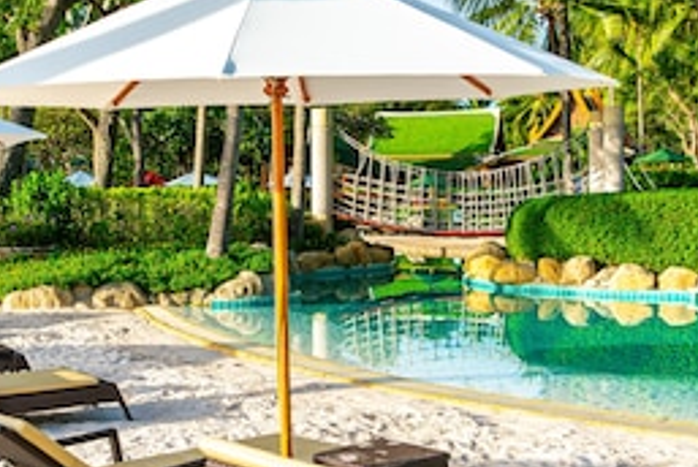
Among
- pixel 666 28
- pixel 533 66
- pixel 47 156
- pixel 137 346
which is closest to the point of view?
pixel 533 66

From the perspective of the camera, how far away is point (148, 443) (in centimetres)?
659

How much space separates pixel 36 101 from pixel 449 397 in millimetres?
4429

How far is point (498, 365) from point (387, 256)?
11.5 m

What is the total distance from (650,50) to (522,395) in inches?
1059

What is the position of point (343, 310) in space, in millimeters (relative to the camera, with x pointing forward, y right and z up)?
(14948, -83, -1076)

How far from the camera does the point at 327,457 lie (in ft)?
15.6

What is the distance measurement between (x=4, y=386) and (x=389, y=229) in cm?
1634

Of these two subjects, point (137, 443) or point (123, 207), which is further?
point (123, 207)

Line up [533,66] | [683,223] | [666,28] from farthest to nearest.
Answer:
1. [666,28]
2. [683,223]
3. [533,66]

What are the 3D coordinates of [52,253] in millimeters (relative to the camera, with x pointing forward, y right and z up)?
(16581, -4585, -319)

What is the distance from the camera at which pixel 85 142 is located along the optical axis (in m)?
39.0

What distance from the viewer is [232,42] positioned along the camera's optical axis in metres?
3.43

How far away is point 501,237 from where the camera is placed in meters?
22.5

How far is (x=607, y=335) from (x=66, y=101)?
357 inches

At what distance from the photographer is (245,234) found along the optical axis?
61.1 feet

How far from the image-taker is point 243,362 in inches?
384

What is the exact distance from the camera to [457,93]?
5.27m

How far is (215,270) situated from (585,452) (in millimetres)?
9784

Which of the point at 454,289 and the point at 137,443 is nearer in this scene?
the point at 137,443

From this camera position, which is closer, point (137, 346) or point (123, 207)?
point (137, 346)

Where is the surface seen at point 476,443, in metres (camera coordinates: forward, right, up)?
(6.54, 0.77, -1.27)

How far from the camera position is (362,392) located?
8.31m
